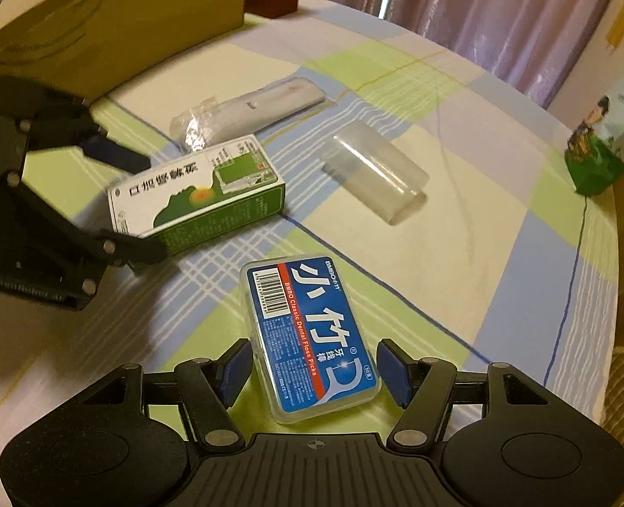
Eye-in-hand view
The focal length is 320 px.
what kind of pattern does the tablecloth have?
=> a plaid check with stripes
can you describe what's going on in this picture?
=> a black gripper is lined up around a blue-labelled dental floss pick case on a table, with a green and white carton, a clear plastic tube and a wrapped white item nearby, and another black gripper reaching in from the left.
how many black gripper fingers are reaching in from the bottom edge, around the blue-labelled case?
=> two
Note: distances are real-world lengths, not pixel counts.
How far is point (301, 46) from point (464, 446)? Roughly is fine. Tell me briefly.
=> roughly 44 cm
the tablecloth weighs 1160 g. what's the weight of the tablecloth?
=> 1160 g
